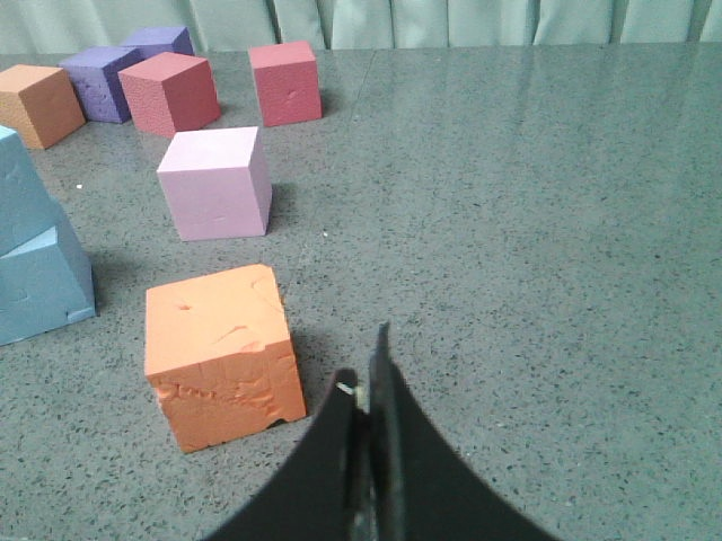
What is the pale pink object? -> It is a pink cube-shaped block.
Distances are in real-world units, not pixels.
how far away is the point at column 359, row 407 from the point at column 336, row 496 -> 26 mm
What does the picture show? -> Several coloured blocks sit on a speckled grey-green surface, with a dark gripper in the foreground.
